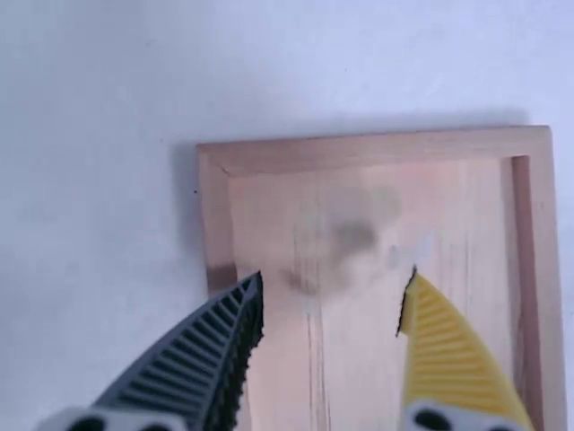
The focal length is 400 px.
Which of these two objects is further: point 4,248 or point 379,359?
point 379,359

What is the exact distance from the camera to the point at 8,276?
12.3 centimetres

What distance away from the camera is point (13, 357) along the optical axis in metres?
0.124

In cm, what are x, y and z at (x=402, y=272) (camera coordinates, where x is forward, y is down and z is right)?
(14.3, 2.0, 4.1)

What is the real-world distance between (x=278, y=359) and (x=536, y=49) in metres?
0.144

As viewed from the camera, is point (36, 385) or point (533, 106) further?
point (533, 106)

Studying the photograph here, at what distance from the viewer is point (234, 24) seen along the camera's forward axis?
0.130m

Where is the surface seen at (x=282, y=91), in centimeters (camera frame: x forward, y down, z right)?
(13.3, -4.1, -0.2)

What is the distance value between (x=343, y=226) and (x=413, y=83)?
55mm

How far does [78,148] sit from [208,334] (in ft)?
0.236

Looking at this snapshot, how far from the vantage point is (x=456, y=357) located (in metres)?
0.090

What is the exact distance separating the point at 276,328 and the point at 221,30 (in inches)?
3.89

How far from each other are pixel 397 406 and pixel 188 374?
0.297ft

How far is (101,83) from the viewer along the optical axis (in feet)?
0.410

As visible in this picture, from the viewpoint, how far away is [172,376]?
85 millimetres

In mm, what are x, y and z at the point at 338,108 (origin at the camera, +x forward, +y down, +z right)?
(137, -37, 17)

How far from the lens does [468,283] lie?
147mm

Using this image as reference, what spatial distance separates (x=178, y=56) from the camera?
0.128 m

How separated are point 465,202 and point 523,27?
0.219ft

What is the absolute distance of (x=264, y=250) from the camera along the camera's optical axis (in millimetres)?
135

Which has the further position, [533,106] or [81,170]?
[533,106]
